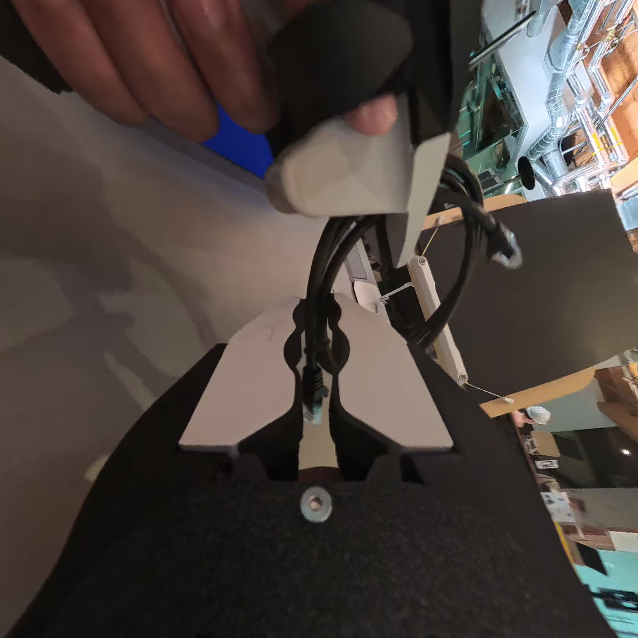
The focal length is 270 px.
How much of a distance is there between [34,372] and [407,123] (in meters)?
0.185

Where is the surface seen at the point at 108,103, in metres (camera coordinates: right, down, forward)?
(-0.065, -0.066, 0.082)

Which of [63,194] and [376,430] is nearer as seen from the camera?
[376,430]

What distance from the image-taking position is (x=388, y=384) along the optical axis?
79 millimetres

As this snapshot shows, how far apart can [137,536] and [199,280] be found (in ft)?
0.641

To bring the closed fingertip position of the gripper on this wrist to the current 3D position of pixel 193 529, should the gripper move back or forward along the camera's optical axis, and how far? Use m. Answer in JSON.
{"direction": "back", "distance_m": 0.097}

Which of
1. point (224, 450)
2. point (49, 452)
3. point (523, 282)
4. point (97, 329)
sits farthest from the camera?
point (523, 282)

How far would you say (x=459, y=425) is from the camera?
6.8 cm

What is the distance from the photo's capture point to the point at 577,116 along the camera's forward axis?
3621 millimetres

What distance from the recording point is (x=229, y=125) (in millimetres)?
252

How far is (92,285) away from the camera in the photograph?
0.152m

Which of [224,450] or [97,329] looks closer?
[224,450]

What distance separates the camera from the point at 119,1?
65 millimetres

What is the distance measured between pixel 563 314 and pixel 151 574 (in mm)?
584

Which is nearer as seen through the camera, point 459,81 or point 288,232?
point 459,81

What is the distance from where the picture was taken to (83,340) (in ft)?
0.464

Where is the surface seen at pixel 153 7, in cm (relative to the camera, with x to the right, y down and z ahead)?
(-4.2, -8.0, 6.8)

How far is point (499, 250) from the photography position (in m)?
0.154

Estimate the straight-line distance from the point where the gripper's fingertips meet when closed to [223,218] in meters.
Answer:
0.177

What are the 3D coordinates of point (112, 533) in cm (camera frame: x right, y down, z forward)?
(-3.7, 3.9, 4.8)

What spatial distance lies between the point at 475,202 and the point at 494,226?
0.79 inches

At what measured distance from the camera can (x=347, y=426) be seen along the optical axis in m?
0.069

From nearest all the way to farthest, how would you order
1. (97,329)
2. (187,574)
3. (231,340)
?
1. (187,574)
2. (231,340)
3. (97,329)

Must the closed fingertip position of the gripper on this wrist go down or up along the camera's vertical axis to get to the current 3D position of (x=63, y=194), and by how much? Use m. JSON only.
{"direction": "up", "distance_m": 0.062}

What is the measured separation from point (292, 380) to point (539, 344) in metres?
0.499

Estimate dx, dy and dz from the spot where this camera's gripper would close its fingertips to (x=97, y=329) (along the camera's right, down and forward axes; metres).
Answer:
(-0.122, 0.016, 0.005)

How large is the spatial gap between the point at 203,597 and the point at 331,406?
4.7cm
